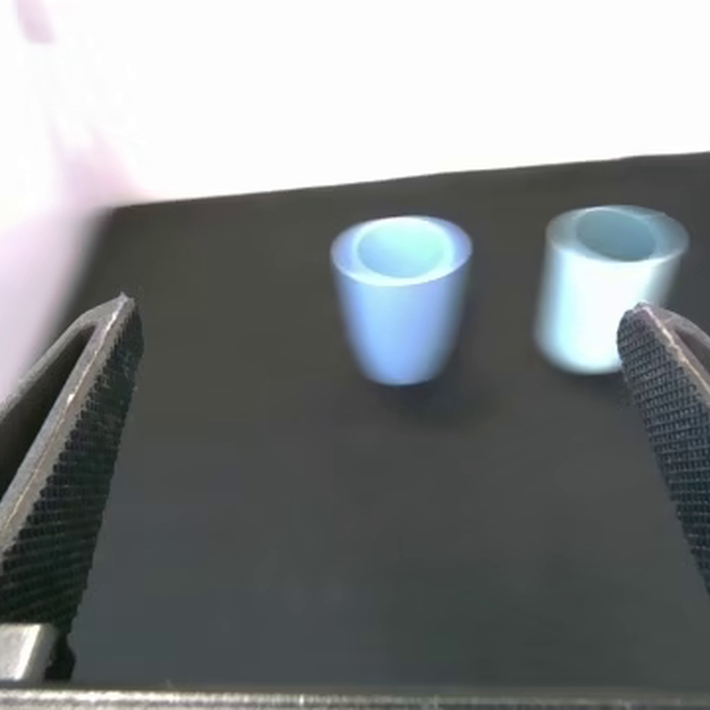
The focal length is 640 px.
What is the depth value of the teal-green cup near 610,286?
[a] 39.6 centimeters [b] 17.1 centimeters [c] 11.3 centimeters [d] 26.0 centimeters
a
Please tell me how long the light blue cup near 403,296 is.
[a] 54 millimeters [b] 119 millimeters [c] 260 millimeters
b
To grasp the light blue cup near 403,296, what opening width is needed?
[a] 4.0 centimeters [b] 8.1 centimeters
b
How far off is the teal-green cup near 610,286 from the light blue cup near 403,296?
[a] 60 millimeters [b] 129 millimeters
b
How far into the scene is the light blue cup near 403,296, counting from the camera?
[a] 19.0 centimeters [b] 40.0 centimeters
b
